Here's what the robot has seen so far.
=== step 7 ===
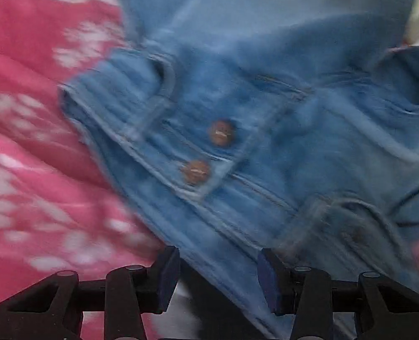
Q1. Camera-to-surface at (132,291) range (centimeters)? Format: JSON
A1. {"answer_cm": 8.6}

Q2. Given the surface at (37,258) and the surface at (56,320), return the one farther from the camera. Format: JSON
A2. {"answer": "surface at (37,258)"}

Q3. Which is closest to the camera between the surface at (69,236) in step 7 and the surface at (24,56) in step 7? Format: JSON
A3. {"answer": "surface at (69,236) in step 7"}

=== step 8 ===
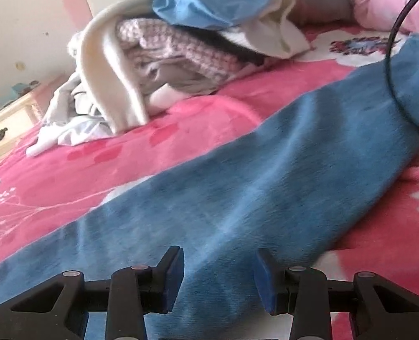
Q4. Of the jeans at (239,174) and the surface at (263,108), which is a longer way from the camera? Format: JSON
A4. {"answer": "surface at (263,108)"}

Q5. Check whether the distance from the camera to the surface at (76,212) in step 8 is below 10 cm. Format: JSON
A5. {"answer": false}

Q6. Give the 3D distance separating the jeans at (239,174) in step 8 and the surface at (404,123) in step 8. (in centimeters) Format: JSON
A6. {"answer_cm": 14.2}

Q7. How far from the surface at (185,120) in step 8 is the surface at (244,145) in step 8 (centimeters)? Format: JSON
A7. {"answer_cm": 16.1}

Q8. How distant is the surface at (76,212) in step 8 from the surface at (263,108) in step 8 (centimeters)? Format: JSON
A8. {"answer_cm": 23.3}

